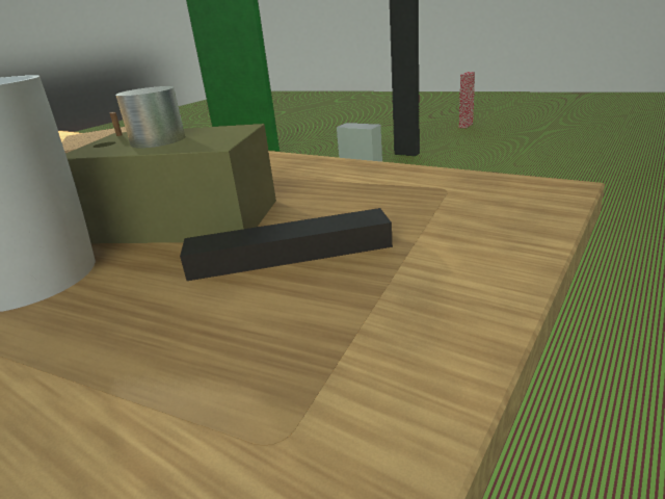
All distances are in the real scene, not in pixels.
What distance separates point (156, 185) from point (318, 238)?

approx. 0.131 metres

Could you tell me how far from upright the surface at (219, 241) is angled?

approx. 90°

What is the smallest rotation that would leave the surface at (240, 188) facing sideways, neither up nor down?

approx. 1°

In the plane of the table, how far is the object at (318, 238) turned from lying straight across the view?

approx. 10°

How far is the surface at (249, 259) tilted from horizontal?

approx. 90°

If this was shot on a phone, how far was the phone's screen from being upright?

approx. 27°

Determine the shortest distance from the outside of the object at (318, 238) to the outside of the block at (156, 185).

approx. 0.019 metres

